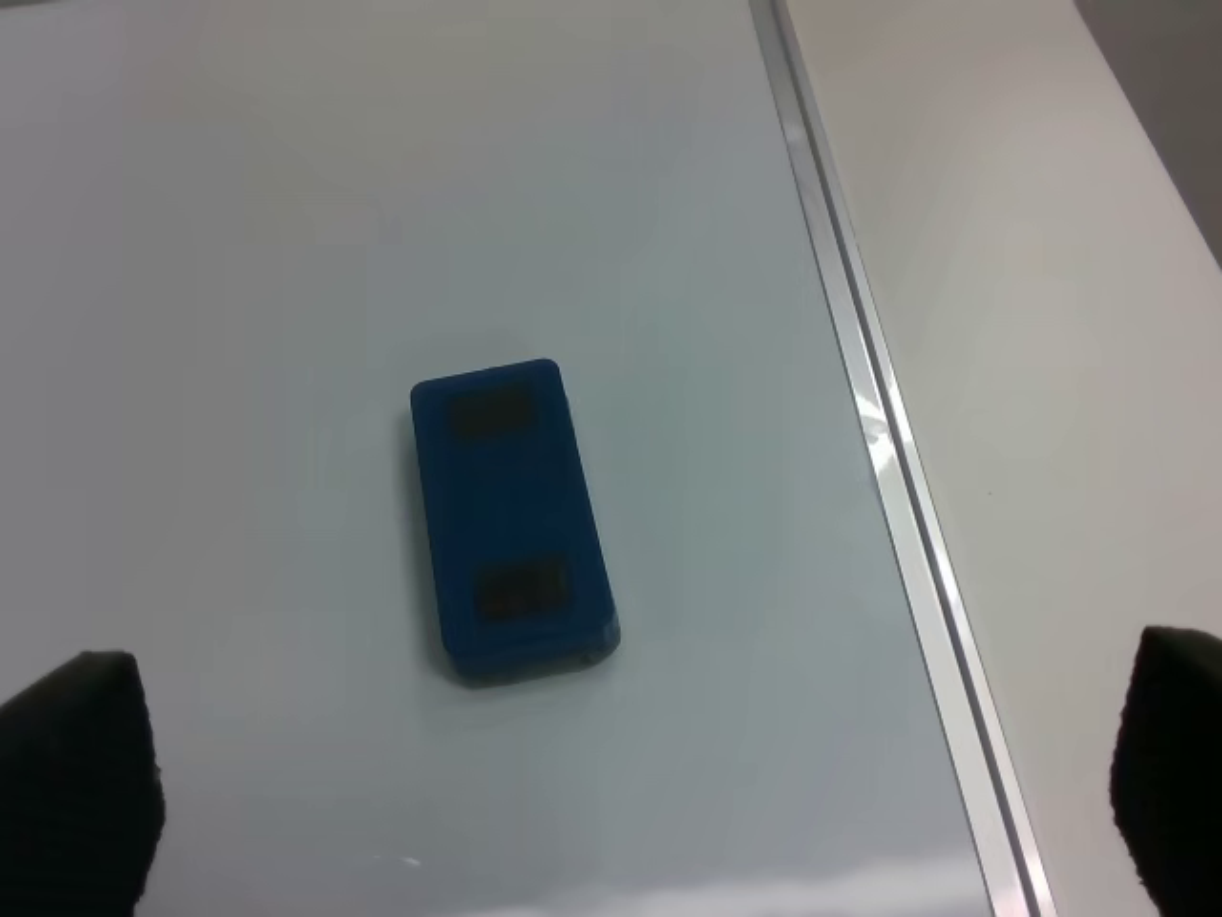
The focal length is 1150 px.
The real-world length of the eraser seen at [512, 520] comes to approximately 4 inches.
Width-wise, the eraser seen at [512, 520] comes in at 2 inches.
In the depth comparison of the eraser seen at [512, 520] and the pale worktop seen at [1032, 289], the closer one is the eraser.
